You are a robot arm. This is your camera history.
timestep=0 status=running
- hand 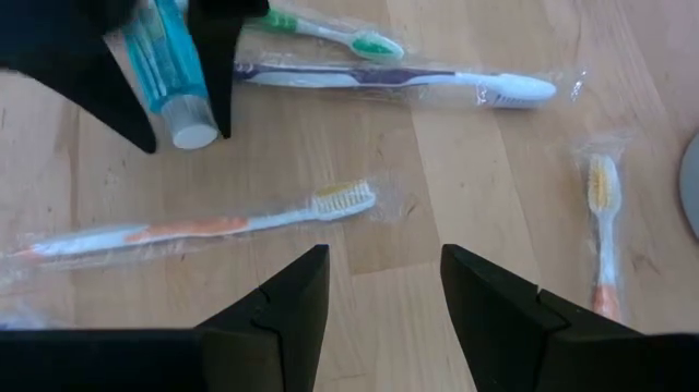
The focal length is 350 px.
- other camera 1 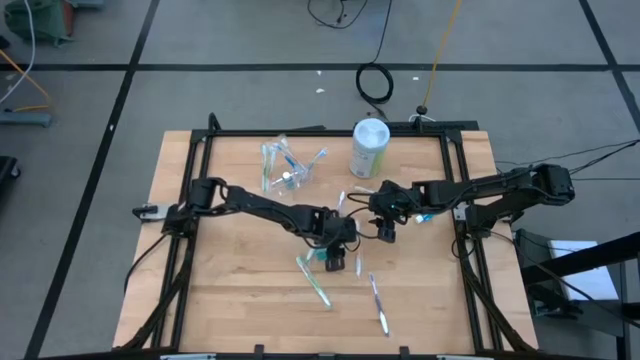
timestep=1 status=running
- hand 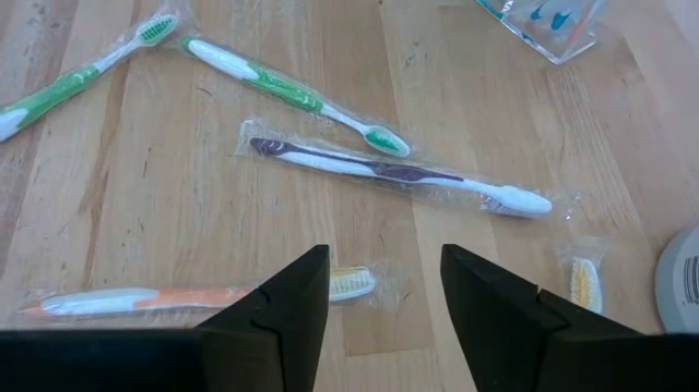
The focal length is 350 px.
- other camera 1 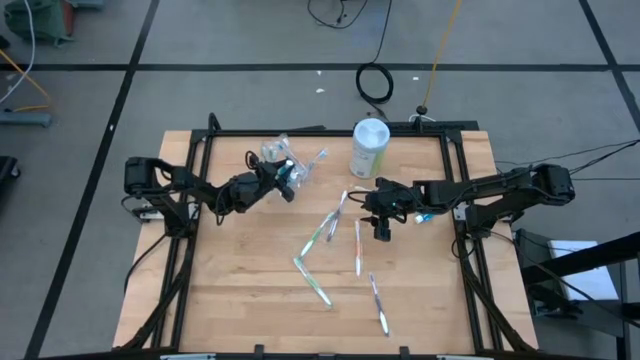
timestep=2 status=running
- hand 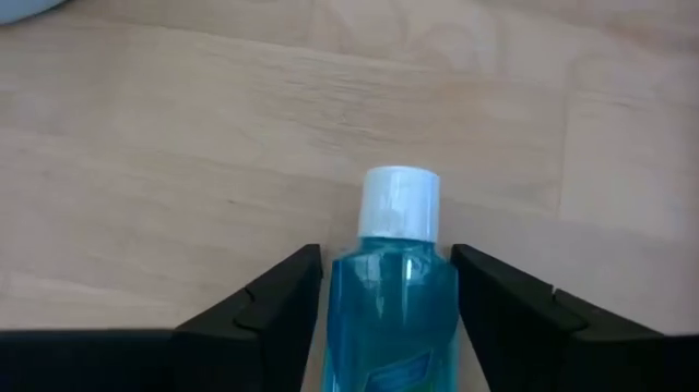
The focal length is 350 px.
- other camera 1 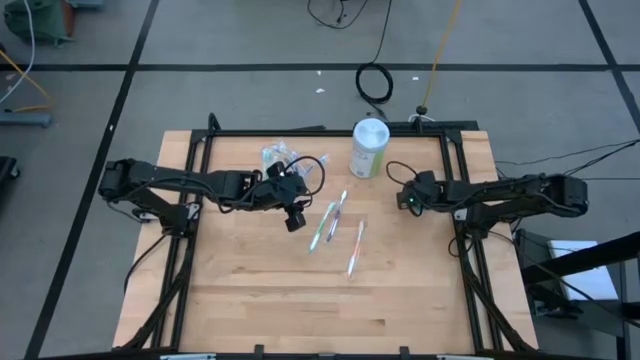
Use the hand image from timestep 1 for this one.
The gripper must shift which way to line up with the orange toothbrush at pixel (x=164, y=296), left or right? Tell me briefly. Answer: From what I can see, left.
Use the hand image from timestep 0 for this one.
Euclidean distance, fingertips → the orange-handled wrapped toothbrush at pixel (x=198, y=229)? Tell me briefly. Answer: About 11.4 centimeters.
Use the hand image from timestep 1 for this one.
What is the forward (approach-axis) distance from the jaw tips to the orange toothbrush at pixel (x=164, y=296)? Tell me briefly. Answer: 6.0 centimeters more.
